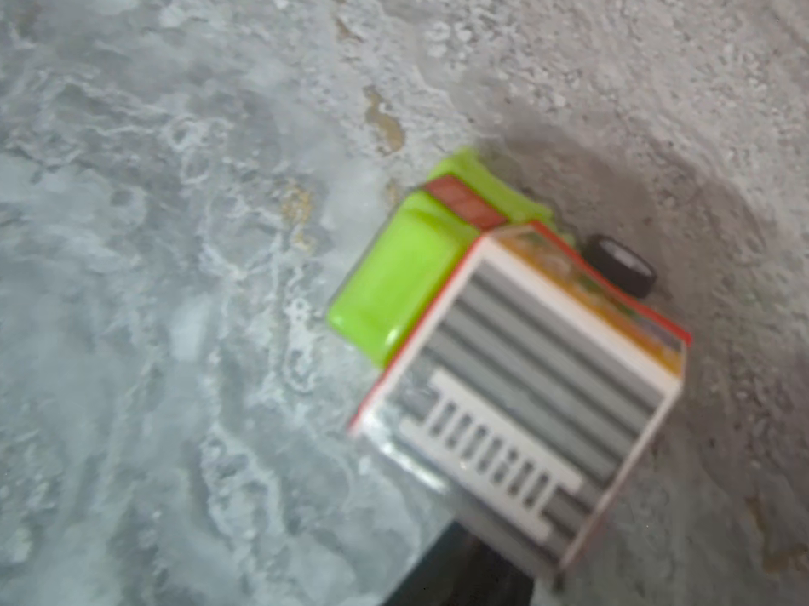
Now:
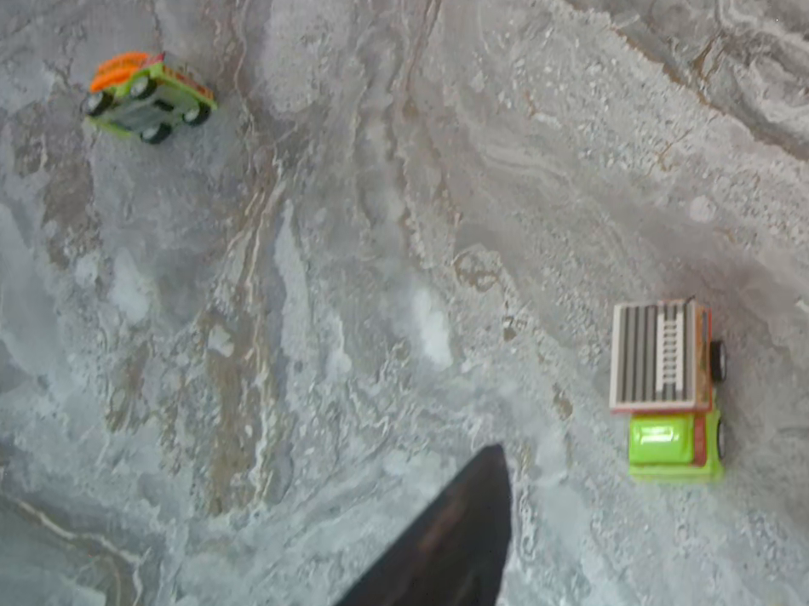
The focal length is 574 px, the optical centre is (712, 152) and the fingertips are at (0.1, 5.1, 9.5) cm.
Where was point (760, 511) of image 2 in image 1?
[750, 363]
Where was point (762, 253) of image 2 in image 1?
out of view
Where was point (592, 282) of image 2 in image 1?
out of view
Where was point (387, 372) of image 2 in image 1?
out of view
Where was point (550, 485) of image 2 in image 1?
[350, 268]
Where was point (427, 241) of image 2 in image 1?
out of view
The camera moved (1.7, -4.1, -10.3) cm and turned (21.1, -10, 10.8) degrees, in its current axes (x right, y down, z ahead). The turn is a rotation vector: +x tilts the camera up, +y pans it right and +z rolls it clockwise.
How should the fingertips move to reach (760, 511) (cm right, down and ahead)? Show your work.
In image 1: (750, 363)
Lens distortion: small
Without the rotation = (750, 363) rotated by (-21.1, 10, -10.8) degrees = (951, 644)
Shift in x = 951 − 760 = 191 px
Pixels from centre = 951 − 712 = 239 px
Depth = (focal length × move right − pixels from centre × move ahead) ÷ shift = (574 × 1.7 − 239 × (-10.3)) ÷ 191 = (975.8 − (-2461.7)) ÷ 191 = 3437.5 ÷ 191 = 18.0 cm
Right of the camera ≈ 1.5 cm
Down from the camera ≈ 10.5 cm
From the fingertips = (right, down, depth) − fingertips = (1.5, 10.5, 18.0) − (0.1, 5.1, 9.5) = (1.4, 5.4, 8.5) cm
Is that point where the fingertips would close? no
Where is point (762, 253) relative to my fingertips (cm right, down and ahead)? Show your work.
In image 1: out of view, so can't triangulate
Estimated depth ≈ 21.5 cm
Right of the camera ≈ 1.9 cm
Down from the camera ≈ 3.5 cm
From the fingertips = (right, down, depth) − fingertips = (1.9, 3.5, 21.5) − (0.1, 5.1, 9.5) = (1.8, -1.6, 12.0) cm
Is that point where the fingertips would close? no
